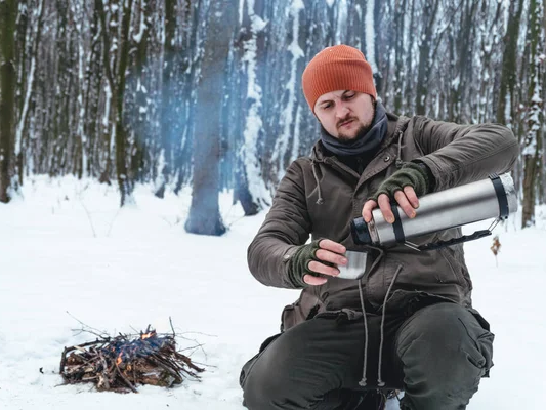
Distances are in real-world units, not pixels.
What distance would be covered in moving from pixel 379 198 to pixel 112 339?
1.60 meters

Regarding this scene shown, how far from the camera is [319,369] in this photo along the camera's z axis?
5.60 feet

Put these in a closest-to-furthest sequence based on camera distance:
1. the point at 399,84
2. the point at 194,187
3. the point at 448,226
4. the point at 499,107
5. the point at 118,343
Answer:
the point at 448,226 → the point at 118,343 → the point at 194,187 → the point at 499,107 → the point at 399,84

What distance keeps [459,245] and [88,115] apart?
21.4 m

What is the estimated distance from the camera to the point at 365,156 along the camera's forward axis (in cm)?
193

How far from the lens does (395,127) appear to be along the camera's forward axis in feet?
6.52

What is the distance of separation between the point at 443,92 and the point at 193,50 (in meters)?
11.5

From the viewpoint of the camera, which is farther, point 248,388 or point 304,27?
point 304,27

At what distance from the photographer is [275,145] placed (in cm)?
1841

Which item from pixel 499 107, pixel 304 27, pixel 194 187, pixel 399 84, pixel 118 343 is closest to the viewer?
pixel 118 343

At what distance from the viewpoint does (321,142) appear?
2014 mm

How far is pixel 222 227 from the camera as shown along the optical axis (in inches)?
276

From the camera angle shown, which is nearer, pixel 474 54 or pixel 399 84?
pixel 399 84

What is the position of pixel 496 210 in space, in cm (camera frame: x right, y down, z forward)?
(68, 2, 149)

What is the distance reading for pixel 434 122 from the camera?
77.6 inches

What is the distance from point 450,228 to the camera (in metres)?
1.54

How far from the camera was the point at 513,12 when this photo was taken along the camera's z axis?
10.2m

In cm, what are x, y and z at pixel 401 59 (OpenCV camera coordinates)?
(396, -448, 1512)

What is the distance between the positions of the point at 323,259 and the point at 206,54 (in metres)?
6.09

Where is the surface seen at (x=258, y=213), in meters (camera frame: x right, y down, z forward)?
(-0.31, 0.19, 10.42)

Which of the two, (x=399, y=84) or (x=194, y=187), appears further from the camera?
(x=399, y=84)

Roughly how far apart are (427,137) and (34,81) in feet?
52.9

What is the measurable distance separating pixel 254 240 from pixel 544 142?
79.1 feet
